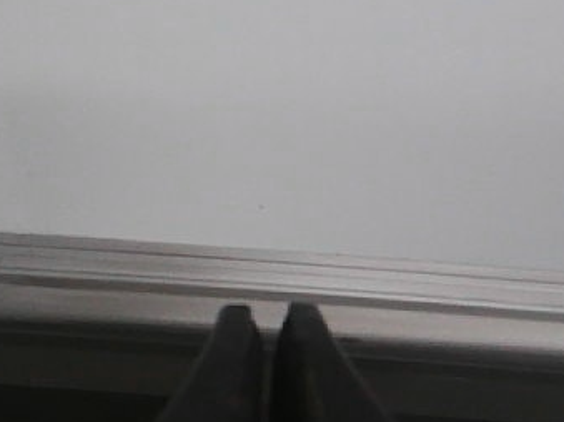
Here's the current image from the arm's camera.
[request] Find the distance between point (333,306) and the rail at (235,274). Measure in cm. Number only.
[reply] 2.3
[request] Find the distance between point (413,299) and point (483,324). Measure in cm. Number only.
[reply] 1.6
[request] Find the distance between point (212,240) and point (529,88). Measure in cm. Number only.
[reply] 8.1
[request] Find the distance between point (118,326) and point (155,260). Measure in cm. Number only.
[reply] 1.7
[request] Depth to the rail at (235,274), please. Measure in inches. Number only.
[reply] 7.4
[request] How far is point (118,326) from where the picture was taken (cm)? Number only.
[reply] 18.3
